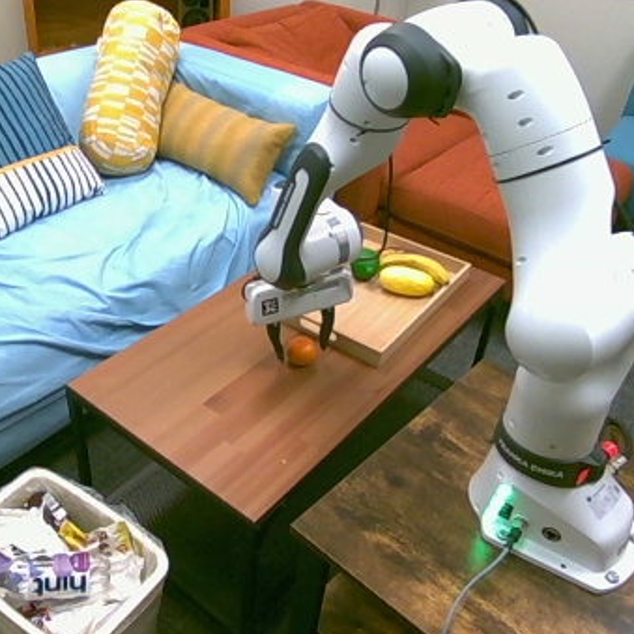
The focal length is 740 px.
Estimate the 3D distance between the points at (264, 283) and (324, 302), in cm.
12.2
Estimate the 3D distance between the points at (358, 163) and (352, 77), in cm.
11.6
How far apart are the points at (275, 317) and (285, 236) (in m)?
0.252
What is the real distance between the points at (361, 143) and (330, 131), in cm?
4.8
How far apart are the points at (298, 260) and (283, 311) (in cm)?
22.7
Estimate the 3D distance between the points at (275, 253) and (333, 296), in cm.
25.7
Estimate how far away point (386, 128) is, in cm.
96.6
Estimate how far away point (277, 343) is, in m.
1.350
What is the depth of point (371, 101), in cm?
93.9
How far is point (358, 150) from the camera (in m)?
0.987
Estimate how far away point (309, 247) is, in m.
1.107
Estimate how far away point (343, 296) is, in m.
1.337
